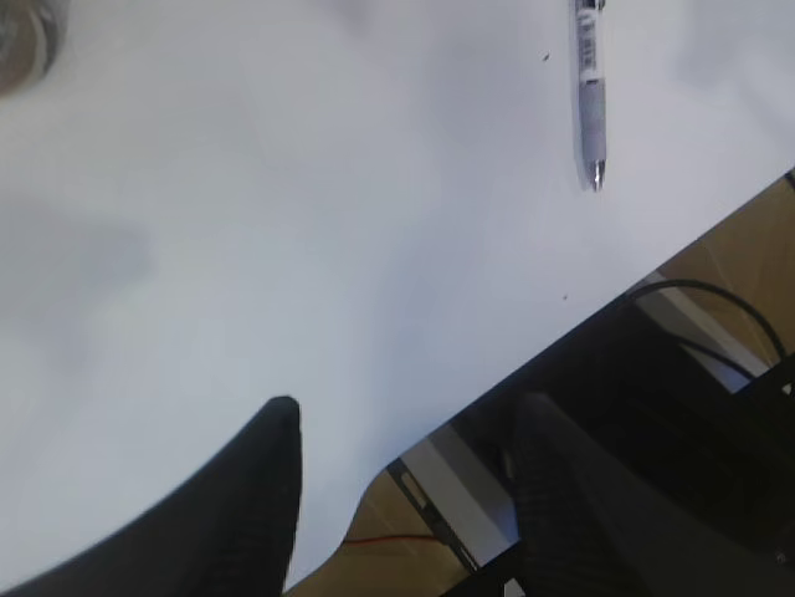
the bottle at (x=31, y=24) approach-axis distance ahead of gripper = 14.8 centimeters
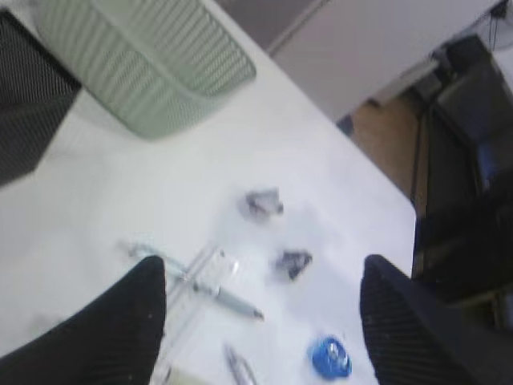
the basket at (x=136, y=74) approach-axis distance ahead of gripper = 25.6 centimeters
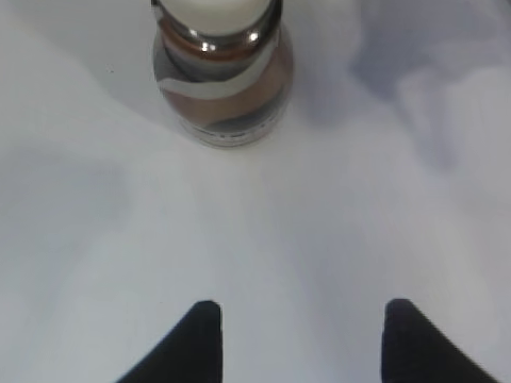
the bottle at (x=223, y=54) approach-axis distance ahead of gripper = 6.0 centimeters
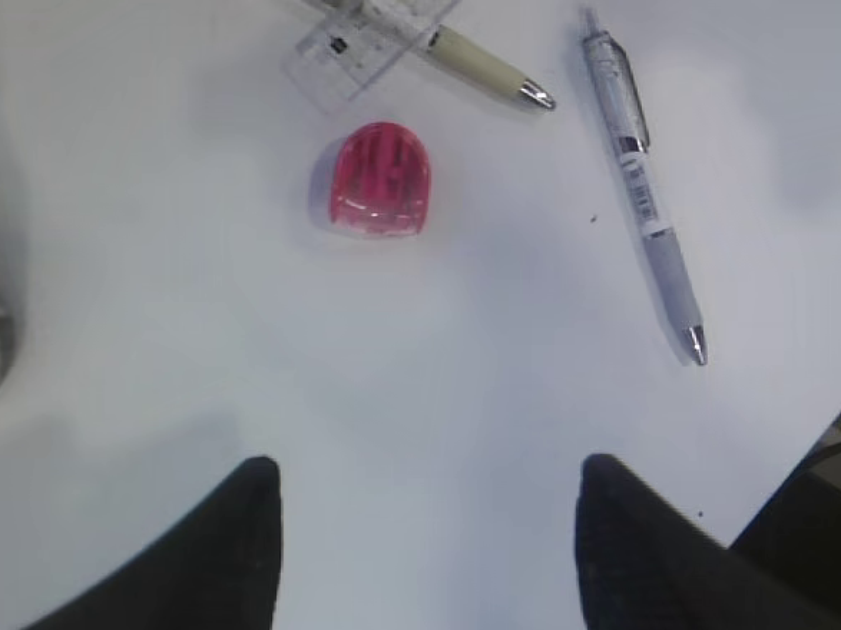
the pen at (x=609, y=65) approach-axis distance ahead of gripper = 19.6 centimeters
